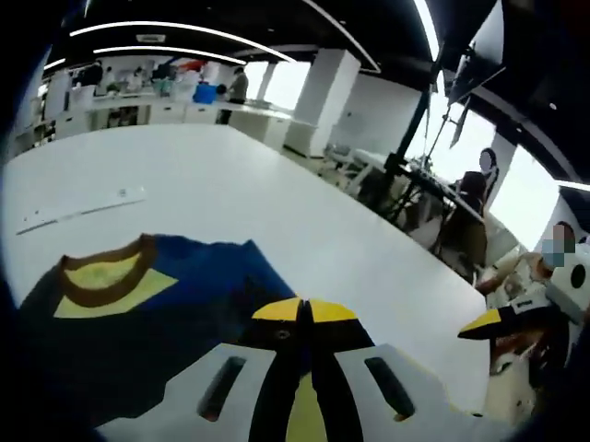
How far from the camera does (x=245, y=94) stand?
140.66 inches

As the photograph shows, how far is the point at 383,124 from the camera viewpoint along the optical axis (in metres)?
3.89

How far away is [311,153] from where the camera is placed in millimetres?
3994

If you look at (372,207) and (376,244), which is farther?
(372,207)

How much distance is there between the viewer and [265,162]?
0.51 metres

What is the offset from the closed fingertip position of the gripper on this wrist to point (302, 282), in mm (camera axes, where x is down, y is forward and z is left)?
(21, 83, -2)

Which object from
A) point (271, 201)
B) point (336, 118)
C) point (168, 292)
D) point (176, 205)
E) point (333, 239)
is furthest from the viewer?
point (336, 118)

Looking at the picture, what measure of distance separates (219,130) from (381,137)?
13.729 feet

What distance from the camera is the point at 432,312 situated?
8.57 inches

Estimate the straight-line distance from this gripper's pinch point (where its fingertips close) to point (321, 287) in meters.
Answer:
0.09

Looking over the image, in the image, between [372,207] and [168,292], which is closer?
[168,292]

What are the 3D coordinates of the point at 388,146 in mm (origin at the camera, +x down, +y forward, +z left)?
(-1591, 3923, -1910)

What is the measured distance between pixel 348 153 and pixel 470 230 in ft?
8.44

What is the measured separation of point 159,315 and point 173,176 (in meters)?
0.27

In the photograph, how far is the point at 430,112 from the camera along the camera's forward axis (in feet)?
1.38

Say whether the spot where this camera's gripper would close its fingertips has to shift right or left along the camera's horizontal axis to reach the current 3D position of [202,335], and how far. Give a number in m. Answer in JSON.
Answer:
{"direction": "left", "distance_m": 0.074}

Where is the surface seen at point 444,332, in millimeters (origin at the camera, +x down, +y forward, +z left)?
(163, 185, -198)

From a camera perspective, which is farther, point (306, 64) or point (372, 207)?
point (306, 64)

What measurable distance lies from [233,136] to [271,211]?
502 mm

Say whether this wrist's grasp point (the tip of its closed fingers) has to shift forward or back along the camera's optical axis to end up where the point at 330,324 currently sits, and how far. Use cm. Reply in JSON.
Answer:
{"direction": "back", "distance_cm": 4.4}

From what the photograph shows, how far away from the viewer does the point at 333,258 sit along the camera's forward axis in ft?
0.86

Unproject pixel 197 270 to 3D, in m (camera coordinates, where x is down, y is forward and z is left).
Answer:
(0.051, 0.164, 0.102)

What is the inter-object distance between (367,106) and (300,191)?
4.69m

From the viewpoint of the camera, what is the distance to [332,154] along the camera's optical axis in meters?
3.07

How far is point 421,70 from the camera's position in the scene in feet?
8.31

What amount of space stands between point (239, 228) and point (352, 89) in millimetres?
5191

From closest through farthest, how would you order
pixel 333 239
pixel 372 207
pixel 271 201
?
pixel 333 239 → pixel 271 201 → pixel 372 207
